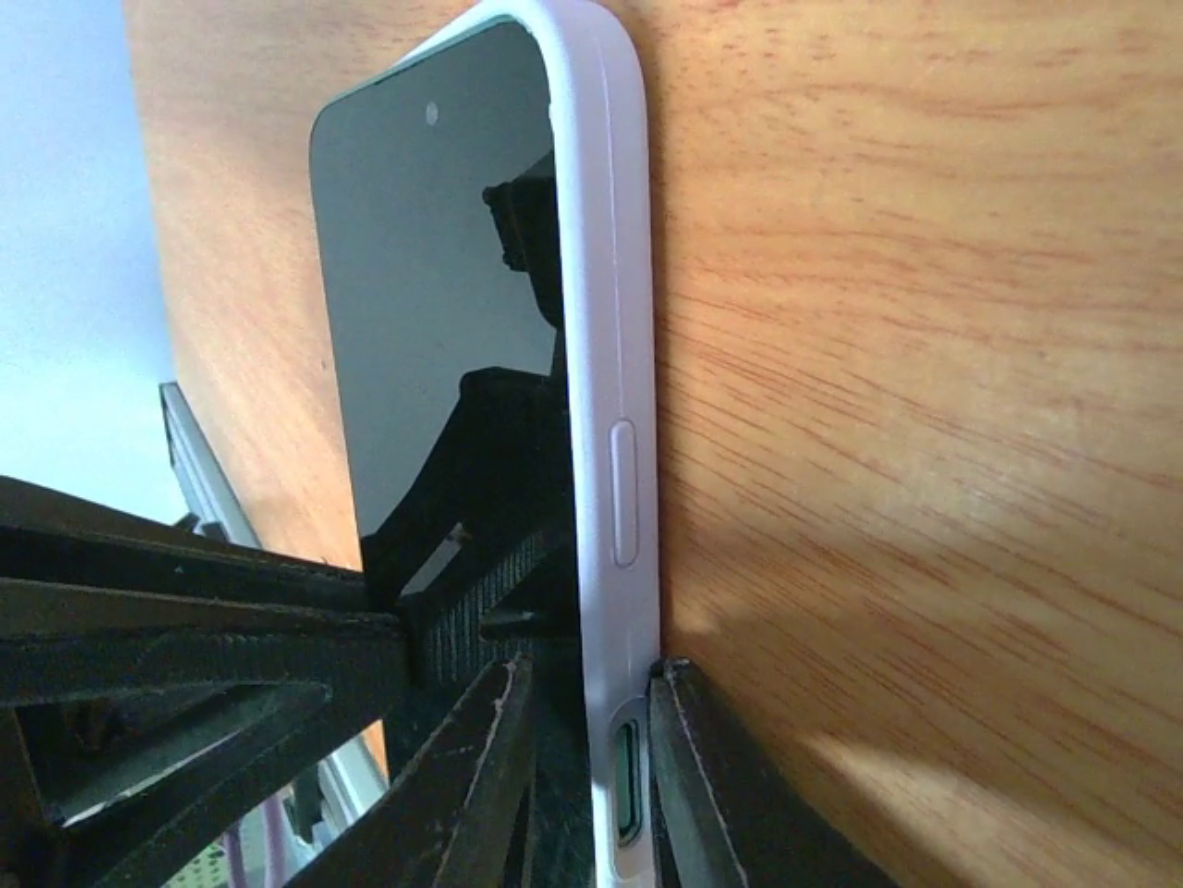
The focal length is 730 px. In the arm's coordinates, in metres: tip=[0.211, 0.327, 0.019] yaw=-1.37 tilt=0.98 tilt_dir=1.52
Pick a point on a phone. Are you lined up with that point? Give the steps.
Phone: at (483, 171)
Spot straight below the gripper: (590, 696)
Error right in the image ≈ -0.017 m
Error up in the image ≈ 0.067 m
Image right, in the arm's axes = (cos(yaw), sin(yaw)) = (cos(-1.37), sin(-1.37)) = (0.199, -0.980)
Image up, in the arm's axes = (-sin(yaw), cos(yaw)) = (0.980, 0.199)
Move = error right · image right + error up · image up = -0.017 · (0.199, -0.980) + 0.067 · (0.980, 0.199) = (0.062, 0.030) m
Target = tip + move = (0.211, 0.327) + (0.062, 0.030) = (0.273, 0.357) m
Distance to move = √(0.062² + 0.030²) = 0.069 m
Lined up (within 0.02 m)? 0.069 ≥ 0.02, so no
